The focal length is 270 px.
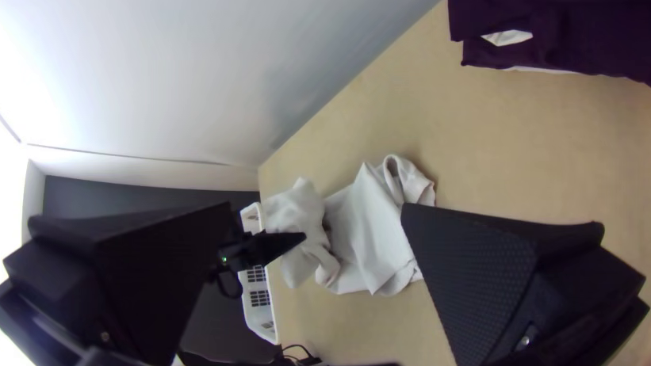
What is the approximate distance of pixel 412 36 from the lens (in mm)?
408

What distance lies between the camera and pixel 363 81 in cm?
52.3

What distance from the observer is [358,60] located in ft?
2.212

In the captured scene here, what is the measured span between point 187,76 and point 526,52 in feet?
2.391

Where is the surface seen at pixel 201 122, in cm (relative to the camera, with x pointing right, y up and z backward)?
(-43.7, 20.2, -86.9)

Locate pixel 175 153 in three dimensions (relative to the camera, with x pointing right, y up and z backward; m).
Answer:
(-0.674, 0.114, -1.093)

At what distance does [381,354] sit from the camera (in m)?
0.469

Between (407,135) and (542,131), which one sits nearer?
(542,131)

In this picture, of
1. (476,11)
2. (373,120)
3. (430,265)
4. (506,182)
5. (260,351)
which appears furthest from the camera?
(260,351)

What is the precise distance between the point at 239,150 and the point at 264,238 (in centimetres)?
82.0

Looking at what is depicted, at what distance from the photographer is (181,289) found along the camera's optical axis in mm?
70

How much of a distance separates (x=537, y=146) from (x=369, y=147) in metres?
0.314

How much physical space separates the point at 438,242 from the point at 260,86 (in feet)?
2.447

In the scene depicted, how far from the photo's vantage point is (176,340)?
0.215ft

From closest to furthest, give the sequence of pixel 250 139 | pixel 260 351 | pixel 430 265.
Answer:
pixel 430 265 → pixel 250 139 → pixel 260 351

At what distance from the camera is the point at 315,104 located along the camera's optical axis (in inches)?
34.56

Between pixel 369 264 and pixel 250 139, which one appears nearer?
pixel 369 264

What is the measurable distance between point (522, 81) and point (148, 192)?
192.3 centimetres

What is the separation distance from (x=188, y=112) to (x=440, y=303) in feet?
2.970

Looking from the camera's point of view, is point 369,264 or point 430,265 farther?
point 369,264

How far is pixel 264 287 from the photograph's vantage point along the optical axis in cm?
124.3

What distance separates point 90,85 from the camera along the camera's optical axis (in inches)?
20.75

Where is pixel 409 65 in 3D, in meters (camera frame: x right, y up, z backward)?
(0.147, 0.198, -0.421)
